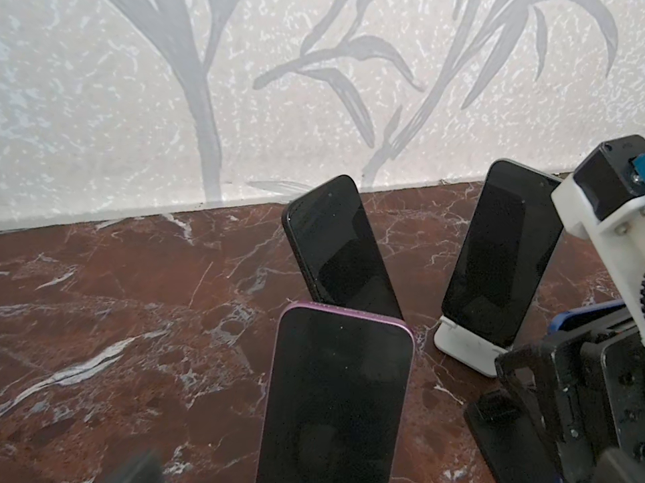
<question>How far does the dark phone located at x=513, y=232 sit to either side of the jaws, in cm? Round it. Tell me briefly.</question>
<answer>Probably 11 cm right.</answer>
<question>How far must the end effector move forward until its tips are level with the dark phone located at x=513, y=232, in cm? Round it. Tell me briefly.</question>
<answer>Close to 27 cm.</answer>
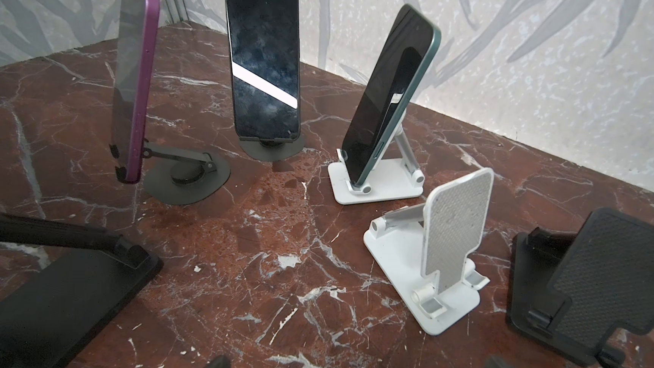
<question>How far does the purple-edged phone located at x=130, y=121 sit to either side of the jaws, in cm? Round it. Tell me briefly.</question>
<answer>Probably 18 cm left.</answer>
<question>How far must the end effector move forward until its tips are level with the black stand located at x=597, y=280, in cm? Round it. Tell me briefly.</question>
<answer>Close to 9 cm.</answer>
